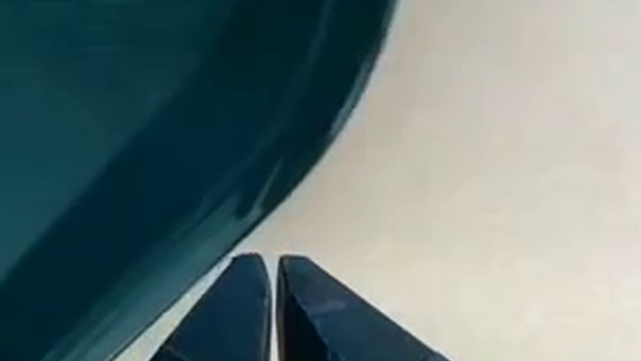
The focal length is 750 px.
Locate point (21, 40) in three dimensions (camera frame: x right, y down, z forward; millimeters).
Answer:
(-56, -26, 134)

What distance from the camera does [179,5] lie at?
13.5 centimetres

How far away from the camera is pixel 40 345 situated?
0.504ft

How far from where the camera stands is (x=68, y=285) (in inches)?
5.93

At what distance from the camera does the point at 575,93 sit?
14.8 centimetres

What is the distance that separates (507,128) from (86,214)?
0.276 feet

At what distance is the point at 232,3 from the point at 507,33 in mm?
50

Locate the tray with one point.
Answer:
(339,105)

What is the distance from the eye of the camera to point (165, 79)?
0.139 metres

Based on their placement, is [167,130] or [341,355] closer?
[341,355]

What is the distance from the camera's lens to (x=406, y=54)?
0.472 ft

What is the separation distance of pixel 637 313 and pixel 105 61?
0.123 metres

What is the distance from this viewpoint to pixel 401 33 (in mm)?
143

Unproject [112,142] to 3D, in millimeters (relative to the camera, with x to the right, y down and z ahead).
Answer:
(-41, -7, 143)

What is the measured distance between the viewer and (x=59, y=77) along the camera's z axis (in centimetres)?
13.7

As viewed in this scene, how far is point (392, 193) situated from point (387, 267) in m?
0.018

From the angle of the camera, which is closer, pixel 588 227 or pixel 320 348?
pixel 320 348
